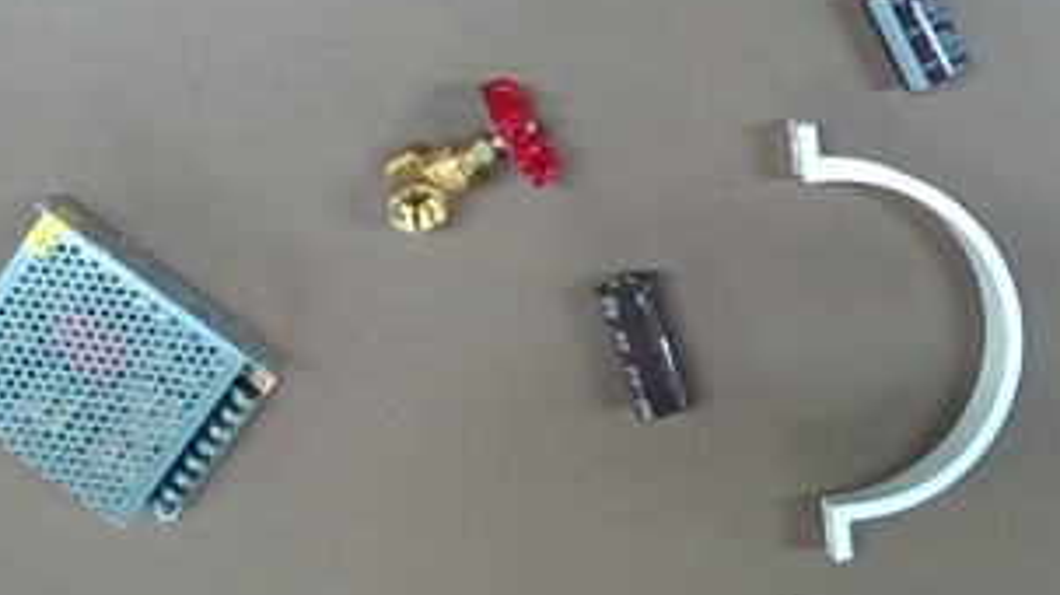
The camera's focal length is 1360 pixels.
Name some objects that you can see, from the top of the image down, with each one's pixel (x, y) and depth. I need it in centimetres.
brass valve: [421, 180], 59.3 cm
black cylindrical capacitor: [631, 306], 60.3 cm
white curved handle: [1002, 344], 60.3 cm

